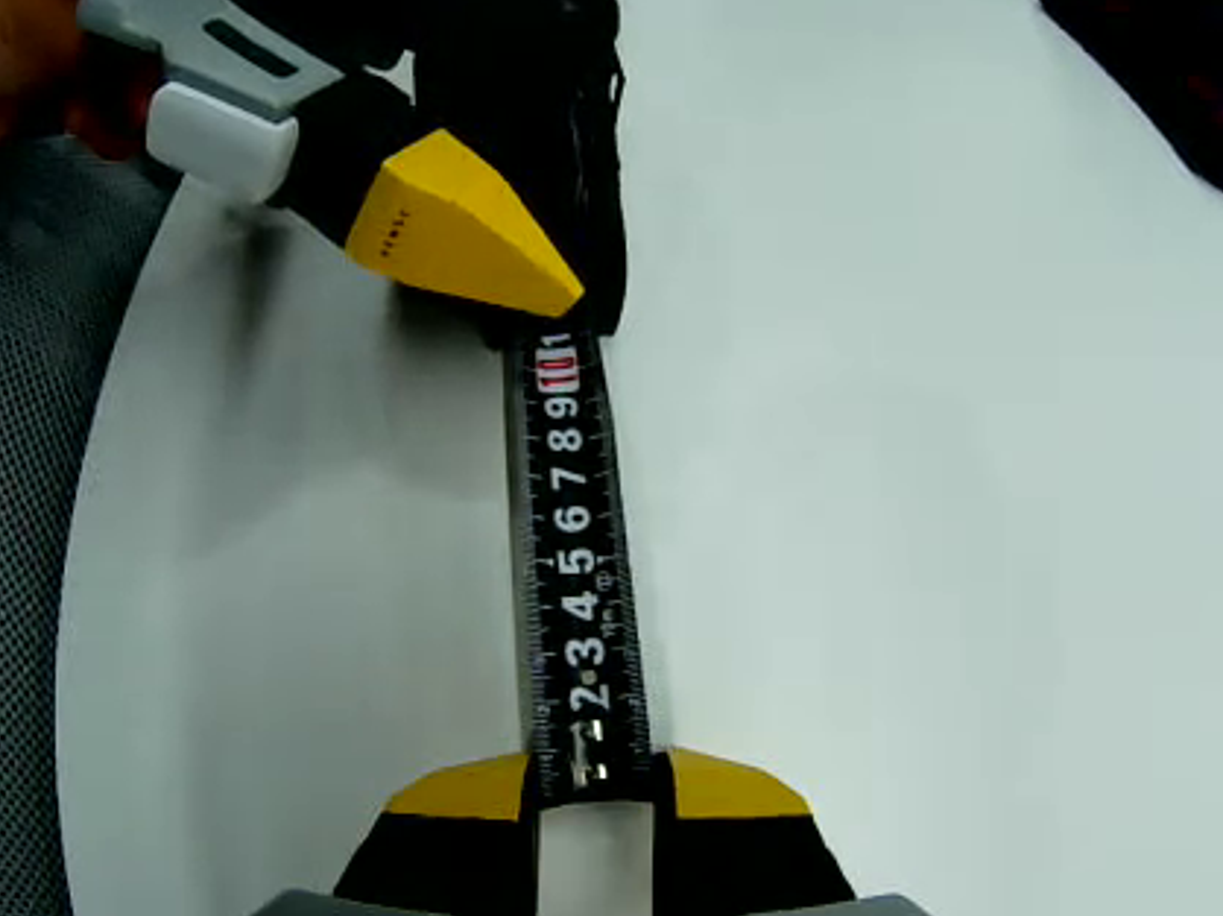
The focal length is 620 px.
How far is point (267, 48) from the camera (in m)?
0.10
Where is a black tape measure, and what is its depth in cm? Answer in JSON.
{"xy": [586, 712], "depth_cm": 10.8}
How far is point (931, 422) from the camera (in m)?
0.15
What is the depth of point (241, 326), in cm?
18.2
